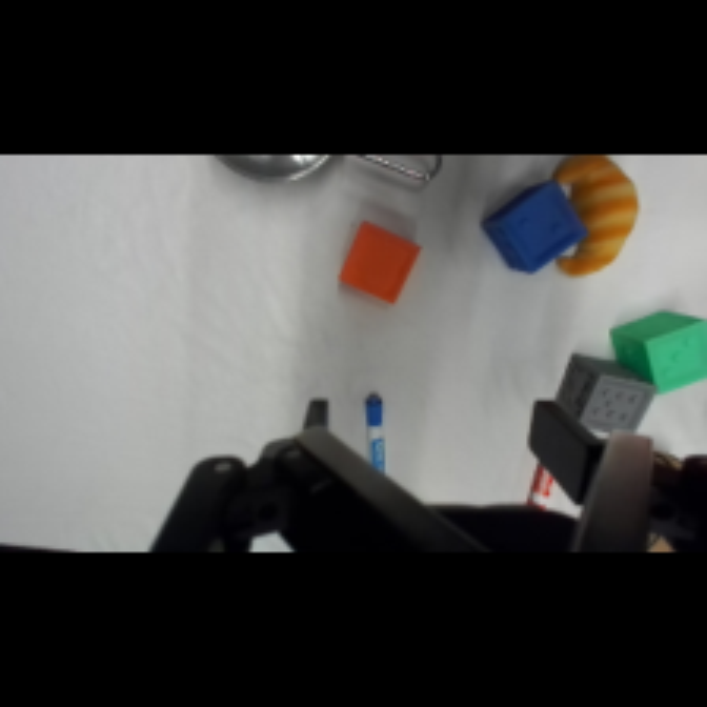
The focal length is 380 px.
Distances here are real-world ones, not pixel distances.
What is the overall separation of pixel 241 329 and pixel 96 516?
0.299 m

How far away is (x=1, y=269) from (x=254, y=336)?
0.858ft

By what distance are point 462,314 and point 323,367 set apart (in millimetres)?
155

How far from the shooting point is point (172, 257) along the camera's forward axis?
0.382 m

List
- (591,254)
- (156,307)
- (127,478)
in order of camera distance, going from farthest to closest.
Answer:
(127,478) → (156,307) → (591,254)

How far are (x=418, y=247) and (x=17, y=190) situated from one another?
388 millimetres

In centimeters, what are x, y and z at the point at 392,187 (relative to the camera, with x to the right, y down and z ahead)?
(3.6, -16.2, 36.3)

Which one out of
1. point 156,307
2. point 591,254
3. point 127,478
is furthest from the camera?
point 127,478

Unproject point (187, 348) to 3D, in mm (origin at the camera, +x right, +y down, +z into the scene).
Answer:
(-178, -10, 406)

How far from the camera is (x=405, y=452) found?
434 mm

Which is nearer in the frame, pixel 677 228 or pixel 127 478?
pixel 677 228

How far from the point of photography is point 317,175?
0.361m

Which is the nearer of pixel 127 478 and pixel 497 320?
pixel 497 320

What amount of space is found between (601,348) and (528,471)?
0.516 feet

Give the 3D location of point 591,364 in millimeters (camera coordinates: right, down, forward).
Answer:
(233, 6, 376)

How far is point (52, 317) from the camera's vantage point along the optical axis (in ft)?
1.310

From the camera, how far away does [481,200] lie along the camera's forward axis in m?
0.364

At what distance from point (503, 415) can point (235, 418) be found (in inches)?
11.70

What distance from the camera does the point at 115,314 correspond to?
1.304 ft

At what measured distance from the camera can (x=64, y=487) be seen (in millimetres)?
450

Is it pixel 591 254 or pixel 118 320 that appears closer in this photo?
pixel 591 254

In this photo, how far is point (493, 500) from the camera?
1.471 ft

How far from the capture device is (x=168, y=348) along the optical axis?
40.6 cm
